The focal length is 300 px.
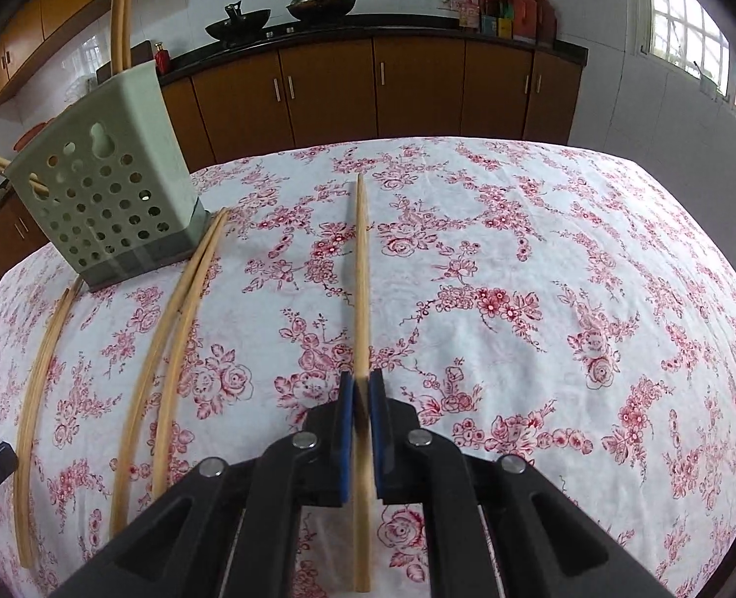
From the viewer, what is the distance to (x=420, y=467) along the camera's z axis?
7.1cm

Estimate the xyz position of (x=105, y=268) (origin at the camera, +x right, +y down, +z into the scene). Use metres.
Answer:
(-0.208, -0.027, 0.172)

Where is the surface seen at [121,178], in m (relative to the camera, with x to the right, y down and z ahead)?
(-0.153, -0.077, 0.129)

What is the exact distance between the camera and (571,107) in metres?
1.150

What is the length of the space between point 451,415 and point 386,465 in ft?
0.189

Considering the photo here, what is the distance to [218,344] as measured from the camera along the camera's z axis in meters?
0.145

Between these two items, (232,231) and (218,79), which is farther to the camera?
(218,79)

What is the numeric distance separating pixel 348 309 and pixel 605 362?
14.7cm

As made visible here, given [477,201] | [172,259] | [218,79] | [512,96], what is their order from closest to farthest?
[172,259], [477,201], [218,79], [512,96]

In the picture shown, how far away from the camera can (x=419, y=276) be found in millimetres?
171

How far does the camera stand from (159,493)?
3.56 inches

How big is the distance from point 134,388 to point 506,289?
0.727 feet

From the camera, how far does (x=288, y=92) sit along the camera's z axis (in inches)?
39.52

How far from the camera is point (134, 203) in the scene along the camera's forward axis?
0.146m

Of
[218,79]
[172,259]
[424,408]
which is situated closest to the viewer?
[424,408]

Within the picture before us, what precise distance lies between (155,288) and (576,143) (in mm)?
1975

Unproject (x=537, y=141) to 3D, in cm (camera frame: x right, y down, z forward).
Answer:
(95.9, -89.4, 133.3)

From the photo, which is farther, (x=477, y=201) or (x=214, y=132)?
(x=214, y=132)

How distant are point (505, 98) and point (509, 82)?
0.309 ft

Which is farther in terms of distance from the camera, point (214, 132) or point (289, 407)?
point (214, 132)

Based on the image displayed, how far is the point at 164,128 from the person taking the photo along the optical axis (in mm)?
141

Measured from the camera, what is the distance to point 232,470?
2.63 inches

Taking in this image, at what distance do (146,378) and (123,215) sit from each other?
4.43 inches
